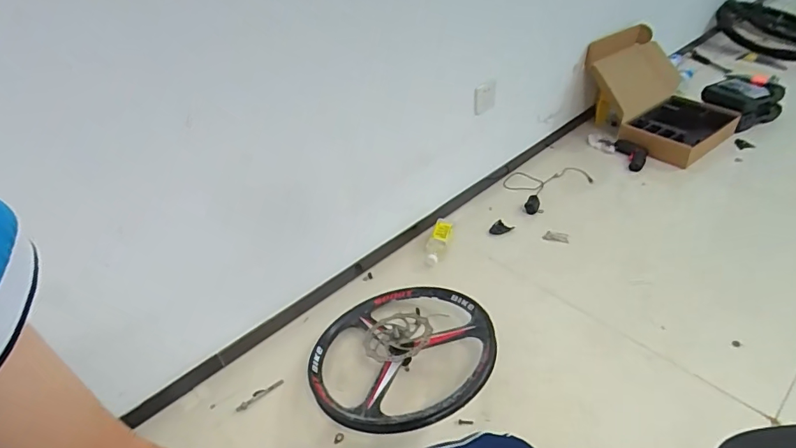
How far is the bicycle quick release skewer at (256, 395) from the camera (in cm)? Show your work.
Edges: (235, 411), (282, 379)
True size ≈ 12.5 cm
Size in pixels = √((282 − 235)² + (411 − 379)²) = 57 px
Focal length ≈ 480 px
Depth = focal length × true size ÷ size in pixels = 480 × 12.5 ÷ 57 = 105.3 cm
